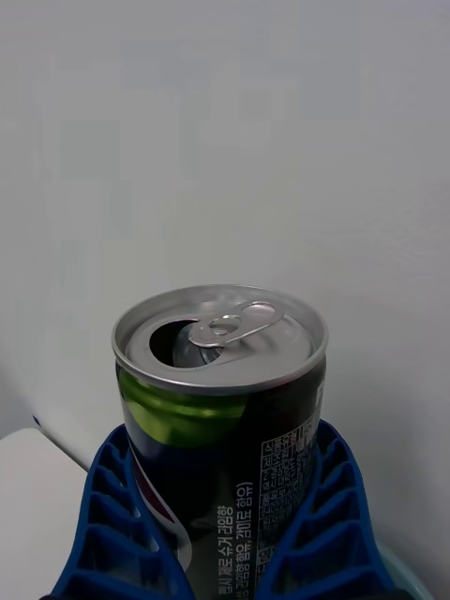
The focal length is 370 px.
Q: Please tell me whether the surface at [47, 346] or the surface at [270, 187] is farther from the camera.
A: surface at [47, 346]
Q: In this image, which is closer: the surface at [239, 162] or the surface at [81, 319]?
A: surface at [239, 162]
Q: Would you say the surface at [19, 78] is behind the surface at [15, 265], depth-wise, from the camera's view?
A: no
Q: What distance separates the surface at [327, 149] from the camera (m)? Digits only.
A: 0.155
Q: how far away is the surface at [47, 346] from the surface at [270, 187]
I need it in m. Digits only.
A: 0.424
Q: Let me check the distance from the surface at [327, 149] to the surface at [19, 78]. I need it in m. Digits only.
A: 0.265
